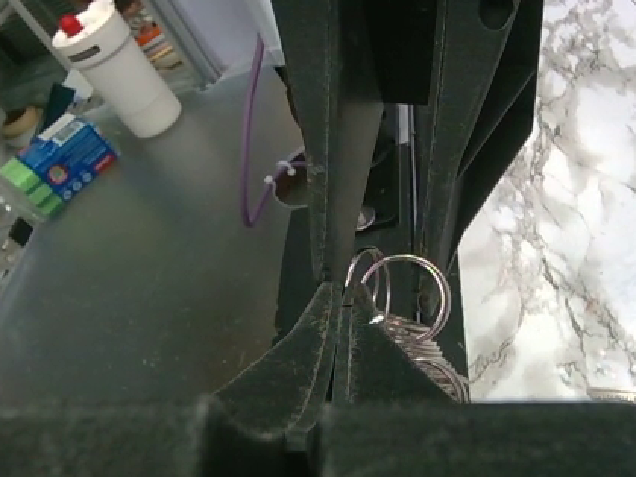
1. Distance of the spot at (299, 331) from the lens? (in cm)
About 10.9 cm.
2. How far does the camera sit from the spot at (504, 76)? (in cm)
About 16.8 cm.
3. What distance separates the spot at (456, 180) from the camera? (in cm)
About 15.3 cm.
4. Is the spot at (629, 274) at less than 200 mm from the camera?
No.
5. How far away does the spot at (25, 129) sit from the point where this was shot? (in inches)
About 108.4 in.
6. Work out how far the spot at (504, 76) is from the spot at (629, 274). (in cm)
About 30.1 cm.
